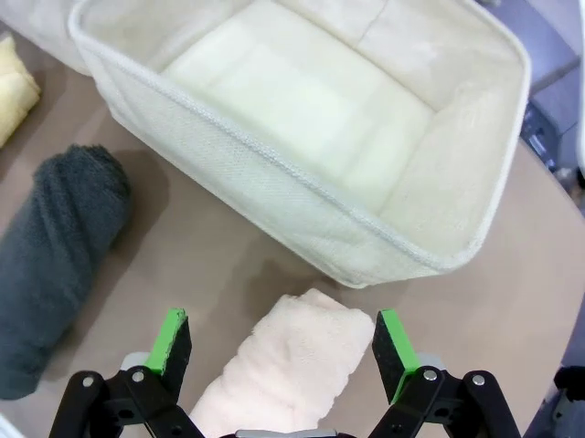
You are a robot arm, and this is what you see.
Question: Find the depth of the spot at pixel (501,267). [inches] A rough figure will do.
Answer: I'd estimate 12 inches.

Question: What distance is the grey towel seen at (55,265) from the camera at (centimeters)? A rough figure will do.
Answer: Estimated at 17 centimeters.

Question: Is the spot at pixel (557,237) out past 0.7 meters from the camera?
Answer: no

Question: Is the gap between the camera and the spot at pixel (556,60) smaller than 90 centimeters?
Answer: no

